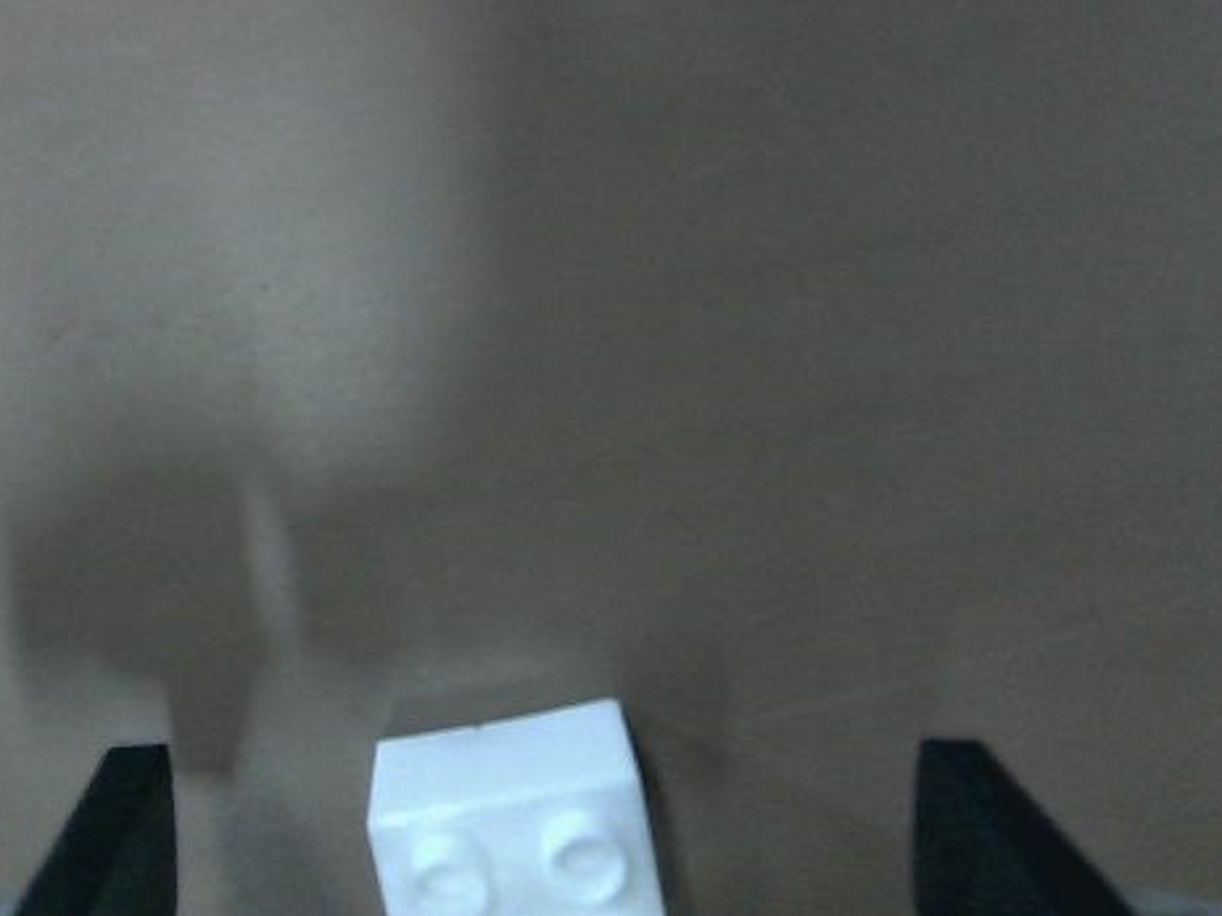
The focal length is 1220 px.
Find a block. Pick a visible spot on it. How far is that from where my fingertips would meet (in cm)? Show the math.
Where the fingertips would meet: pixel (550, 758), depth: about 16.0 cm
Block: pixel (510, 835), depth: about 15.0 cm
Forward = object depth - fingertip depth = 15.0 - 16.0 = -1.0 cm
Right of the fingertips: about -0.6 cm
Down from the fingertips: about 0.6 cm
Straight-line distance = sqrt(forward^2 + right^2 + down^2) = sqrt((-1.0)^2 + (-0.6)^2 + 0.6^2) = 1.3 cm
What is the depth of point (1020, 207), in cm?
15.3
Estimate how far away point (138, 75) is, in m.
0.152
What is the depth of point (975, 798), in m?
0.130
